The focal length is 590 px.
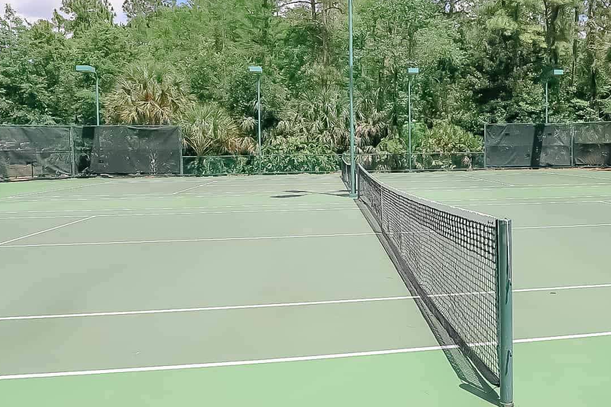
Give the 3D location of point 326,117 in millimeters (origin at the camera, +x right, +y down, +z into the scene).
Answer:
(1356, -5331, 36310)

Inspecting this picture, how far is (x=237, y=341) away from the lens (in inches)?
198

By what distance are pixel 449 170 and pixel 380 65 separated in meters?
10.4

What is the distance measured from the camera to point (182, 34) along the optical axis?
5266cm

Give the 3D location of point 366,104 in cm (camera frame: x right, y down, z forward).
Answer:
(416, -665, 3897)

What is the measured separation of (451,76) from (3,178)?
28482mm

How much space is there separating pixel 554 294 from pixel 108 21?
222 feet

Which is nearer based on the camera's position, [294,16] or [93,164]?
[93,164]

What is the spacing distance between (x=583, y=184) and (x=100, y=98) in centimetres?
3581

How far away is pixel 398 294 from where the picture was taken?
6318 mm

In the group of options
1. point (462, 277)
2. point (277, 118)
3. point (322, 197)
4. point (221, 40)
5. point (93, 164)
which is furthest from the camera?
point (221, 40)

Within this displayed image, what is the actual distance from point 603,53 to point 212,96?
27587 mm

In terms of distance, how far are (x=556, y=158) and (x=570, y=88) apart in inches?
338

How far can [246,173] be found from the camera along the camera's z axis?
3400 centimetres

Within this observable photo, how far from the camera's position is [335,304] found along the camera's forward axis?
6028mm

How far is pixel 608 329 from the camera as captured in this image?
4.67m

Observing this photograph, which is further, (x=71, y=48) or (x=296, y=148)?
(x=71, y=48)

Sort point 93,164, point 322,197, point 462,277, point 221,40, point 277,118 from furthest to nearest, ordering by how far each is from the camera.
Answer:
point 221,40 → point 277,118 → point 93,164 → point 322,197 → point 462,277

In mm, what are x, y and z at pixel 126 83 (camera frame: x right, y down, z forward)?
(-9994, -6953, 35359)

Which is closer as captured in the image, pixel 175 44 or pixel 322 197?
pixel 322 197

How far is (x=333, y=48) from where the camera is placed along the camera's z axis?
42.7 meters

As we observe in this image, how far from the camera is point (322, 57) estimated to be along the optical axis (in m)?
43.1

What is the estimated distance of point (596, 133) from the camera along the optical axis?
34207 millimetres
